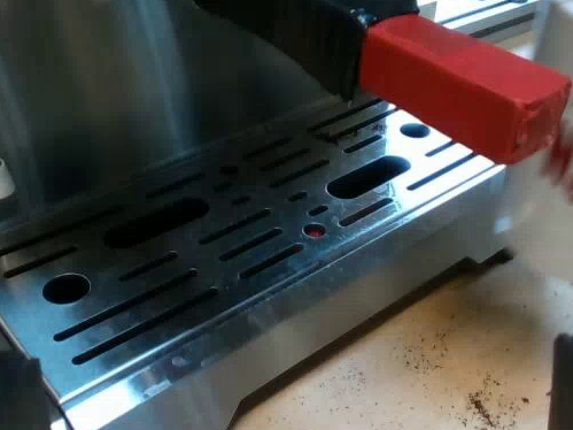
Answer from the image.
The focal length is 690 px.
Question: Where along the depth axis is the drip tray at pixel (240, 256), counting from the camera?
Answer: 309 millimeters

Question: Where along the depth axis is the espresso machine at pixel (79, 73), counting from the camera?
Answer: 314 millimeters

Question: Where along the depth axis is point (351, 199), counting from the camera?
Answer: 349 millimeters

